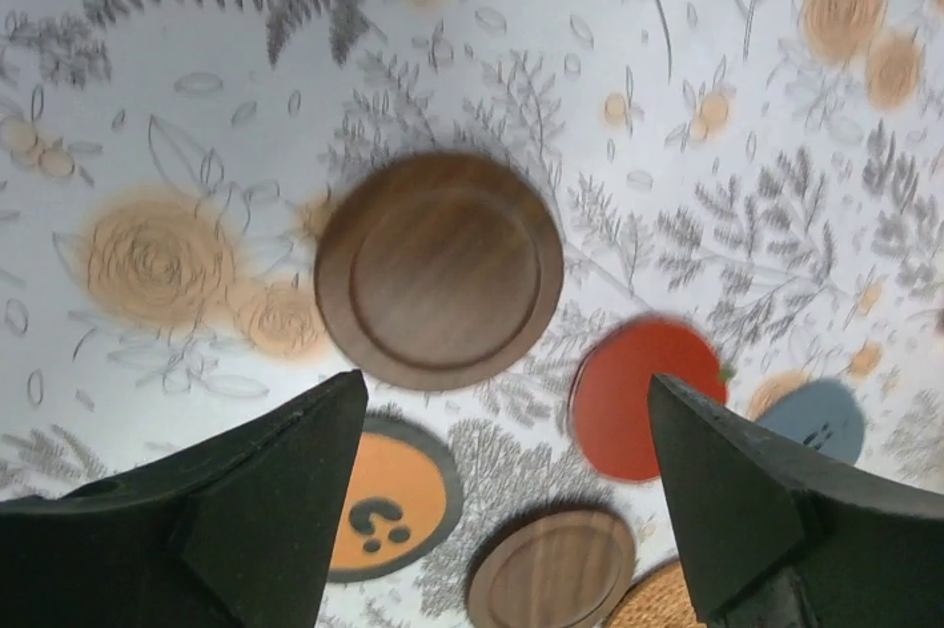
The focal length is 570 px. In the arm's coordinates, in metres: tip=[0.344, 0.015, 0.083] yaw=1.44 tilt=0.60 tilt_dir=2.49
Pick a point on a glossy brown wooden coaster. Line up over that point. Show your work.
Glossy brown wooden coaster: at (441, 265)
Spot straight below the gripper: (446, 303)
Offset right in the image ≈ -0.001 m
Offset up in the image ≈ 0.014 m
Image right, in the arm's axes = (cos(yaw), sin(yaw)) = (cos(1.44), sin(1.44)) = (0.130, 0.991)
Image up, in the arm's axes = (-sin(yaw), cos(yaw)) = (-0.991, 0.130)
Move = offset right · image right + offset up · image up = -0.001 · (0.130, 0.991) + 0.014 · (-0.991, 0.130) = (-0.014, 0.001) m
New position = tip + move = (0.344, 0.015) + (-0.014, 0.001) = (0.330, 0.016) m
Distance to move = √((-0.014)² + 0.001²) = 0.014 m
Lined up to begin with (within 0.02 m)? 0.014 < 0.02, so yes
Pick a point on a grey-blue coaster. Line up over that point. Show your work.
Grey-blue coaster: at (814, 415)
Spot straight below the gripper: (446, 303)
Offset right in the image ≈ 0.197 m
Offset up in the image ≈ -0.086 m
Image right, in the arm's axes = (cos(yaw), sin(yaw)) = (cos(1.44), sin(1.44)) = (0.130, 0.991)
Image up, in the arm's axes = (-sin(yaw), cos(yaw)) = (-0.991, 0.130)
Move = offset right · image right + offset up · image up = 0.197 · (0.130, 0.991) + (-0.086) · (-0.991, 0.130) = (0.111, 0.184) m
New position = tip + move = (0.344, 0.015) + (0.111, 0.184) = (0.455, 0.199) m
Distance to move = √(0.111² + 0.184²) = 0.215 m
Lined up to begin with (within 0.02 m)? 0.215 ≥ 0.02, so no
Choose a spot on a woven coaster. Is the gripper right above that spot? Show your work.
Woven coaster: at (665, 600)
Spot straight below the gripper: (446, 303)
Offset right in the image ≈ 0.118 m
Offset up in the image ≈ -0.190 m
Image right, in the arm's axes = (cos(yaw), sin(yaw)) = (cos(1.44), sin(1.44)) = (0.130, 0.991)
Image up, in the arm's axes = (-sin(yaw), cos(yaw)) = (-0.991, 0.130)
Move = offset right · image right + offset up · image up = 0.118 · (0.130, 0.991) + (-0.190) · (-0.991, 0.130) = (0.204, 0.092) m
New position = tip + move = (0.344, 0.015) + (0.204, 0.092) = (0.548, 0.107) m
Distance to move = √(0.204² + 0.092²) = 0.224 m
Lined up (within 0.02 m)? 0.224 ≥ 0.02, so no
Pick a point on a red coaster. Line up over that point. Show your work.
Red coaster: at (653, 345)
Spot straight below the gripper: (446, 303)
Offset right in the image ≈ 0.092 m
Offset up in the image ≈ -0.030 m
Image right, in the arm's axes = (cos(yaw), sin(yaw)) = (cos(1.44), sin(1.44)) = (0.130, 0.991)
Image up, in the arm's axes = (-sin(yaw), cos(yaw)) = (-0.991, 0.130)
Move = offset right · image right + offset up · image up = 0.092 · (0.130, 0.991) + (-0.030) · (-0.991, 0.130) = (0.042, 0.087) m
New position = tip + move = (0.344, 0.015) + (0.042, 0.087) = (0.386, 0.102) m
Distance to move = √(0.042² + 0.087²) = 0.097 m
Lined up to begin with (within 0.02 m)? 0.097 ≥ 0.02, so no
